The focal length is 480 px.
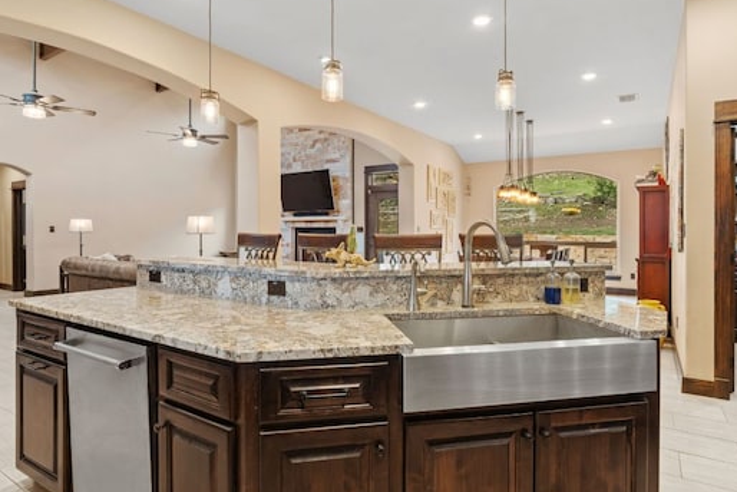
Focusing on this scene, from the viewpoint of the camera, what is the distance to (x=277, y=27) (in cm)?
437

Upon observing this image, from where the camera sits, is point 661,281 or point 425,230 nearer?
point 661,281

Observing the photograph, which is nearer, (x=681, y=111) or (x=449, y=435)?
(x=449, y=435)

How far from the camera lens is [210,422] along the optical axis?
56.7 inches

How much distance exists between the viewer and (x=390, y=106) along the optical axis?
6.94 m

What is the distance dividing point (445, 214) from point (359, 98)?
371cm

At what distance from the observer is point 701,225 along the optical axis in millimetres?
3466

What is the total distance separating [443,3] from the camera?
3.84m

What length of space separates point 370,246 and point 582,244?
415cm

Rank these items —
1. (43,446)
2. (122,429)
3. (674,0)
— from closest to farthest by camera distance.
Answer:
(122,429), (43,446), (674,0)

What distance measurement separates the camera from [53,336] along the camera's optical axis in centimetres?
201

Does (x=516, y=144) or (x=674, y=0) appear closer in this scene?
(x=674, y=0)

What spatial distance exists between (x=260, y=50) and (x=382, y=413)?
14.7 feet

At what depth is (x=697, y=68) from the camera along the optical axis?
3433mm

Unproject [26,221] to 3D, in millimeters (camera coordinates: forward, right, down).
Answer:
(8405, -5921, -427)

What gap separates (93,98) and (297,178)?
4012mm

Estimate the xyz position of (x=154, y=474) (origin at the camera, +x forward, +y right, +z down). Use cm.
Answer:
(165, -73, 77)

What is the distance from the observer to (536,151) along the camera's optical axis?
30.3ft

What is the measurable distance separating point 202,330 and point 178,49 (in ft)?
12.5

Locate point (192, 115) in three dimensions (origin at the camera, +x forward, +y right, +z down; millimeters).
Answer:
(10315, -3771, -2810)

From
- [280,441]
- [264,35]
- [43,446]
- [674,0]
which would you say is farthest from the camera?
[264,35]

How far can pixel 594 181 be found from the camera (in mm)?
9093

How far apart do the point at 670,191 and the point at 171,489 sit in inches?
220
